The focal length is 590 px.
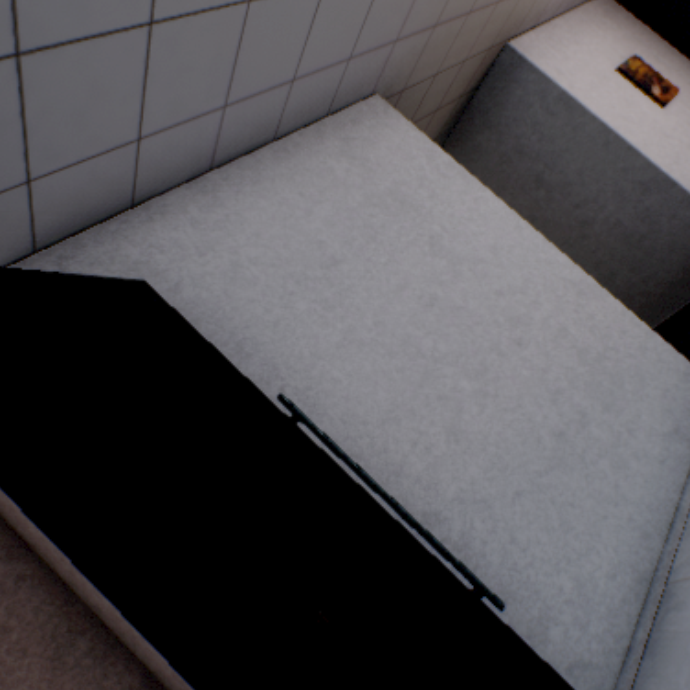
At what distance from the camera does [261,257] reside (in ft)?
9.51

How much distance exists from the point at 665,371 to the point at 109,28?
11.2ft

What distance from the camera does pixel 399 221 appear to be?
135 inches

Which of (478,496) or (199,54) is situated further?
(478,496)

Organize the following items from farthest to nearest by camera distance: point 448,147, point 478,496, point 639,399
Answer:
point 448,147 > point 639,399 > point 478,496

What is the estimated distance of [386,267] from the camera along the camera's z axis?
3.19 metres

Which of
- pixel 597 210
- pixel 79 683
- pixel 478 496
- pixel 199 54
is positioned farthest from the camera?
pixel 597 210

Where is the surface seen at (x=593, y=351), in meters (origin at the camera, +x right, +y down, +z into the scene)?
(1.47, 0.04, 3.44)

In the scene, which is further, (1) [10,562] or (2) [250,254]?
(2) [250,254]

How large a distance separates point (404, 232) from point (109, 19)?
74.1 inches

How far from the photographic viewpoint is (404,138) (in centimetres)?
391

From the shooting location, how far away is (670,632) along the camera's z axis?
2.42 m

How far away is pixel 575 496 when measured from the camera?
2.81 metres

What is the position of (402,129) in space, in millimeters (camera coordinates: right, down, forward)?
(392, -1432, 3957)

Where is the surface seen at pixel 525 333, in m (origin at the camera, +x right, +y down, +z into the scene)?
(1.03, -0.06, 3.31)

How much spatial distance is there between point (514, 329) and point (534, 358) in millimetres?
200

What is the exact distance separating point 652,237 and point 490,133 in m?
1.93

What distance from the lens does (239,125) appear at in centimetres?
299

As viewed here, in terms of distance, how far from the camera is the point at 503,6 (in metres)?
4.82

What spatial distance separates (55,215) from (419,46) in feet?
9.19

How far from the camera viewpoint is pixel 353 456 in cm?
249

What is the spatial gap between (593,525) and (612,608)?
0.37m

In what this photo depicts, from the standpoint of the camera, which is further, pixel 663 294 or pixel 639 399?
pixel 663 294
